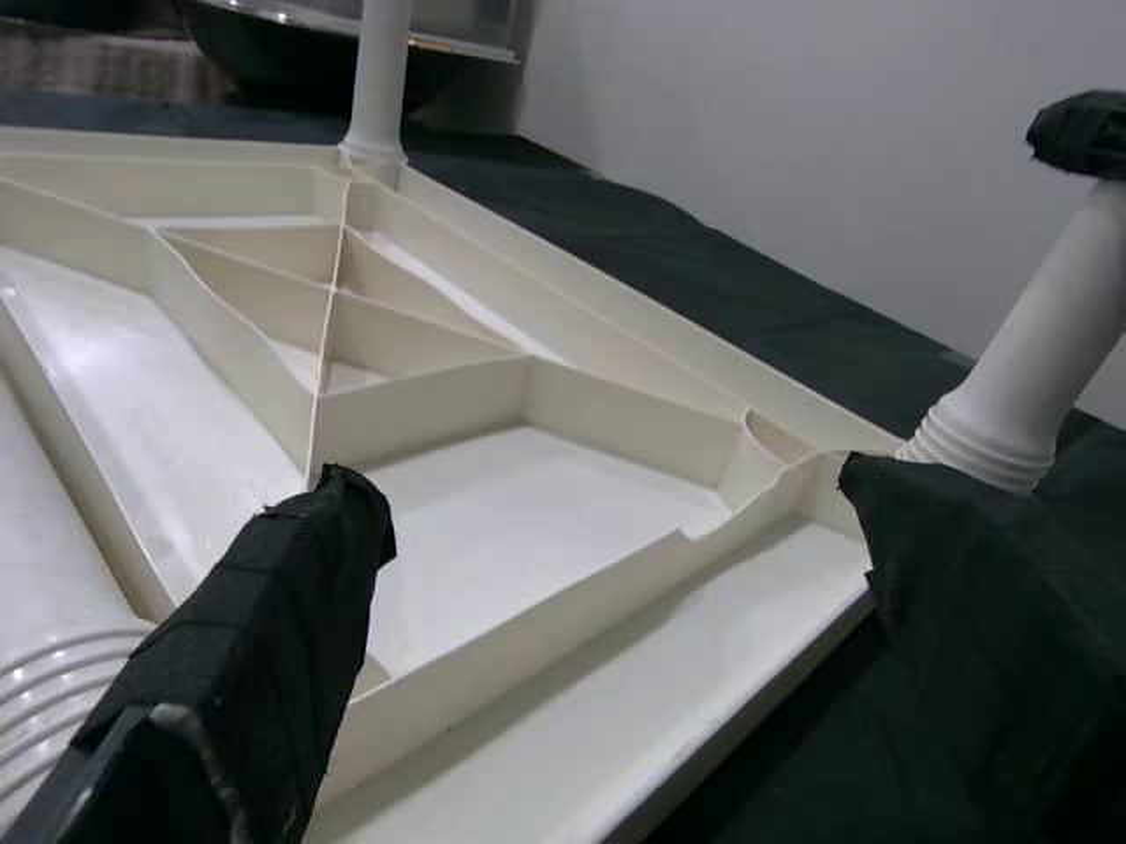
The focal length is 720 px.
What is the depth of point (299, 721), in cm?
7.2
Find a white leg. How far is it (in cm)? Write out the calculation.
Location: (384, 27)
Edge pixels: (355, 78), (403, 80)
Size in the image = sqrt((403 - 355)**2 + (80 - 78)**2) = 48 px
Actual size ~ 3.5 cm
Distance = focal length * actual size / size in the image = 720 * 3.5 / 48 = 52.5 cm
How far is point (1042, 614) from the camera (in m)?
0.065
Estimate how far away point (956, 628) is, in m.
0.077
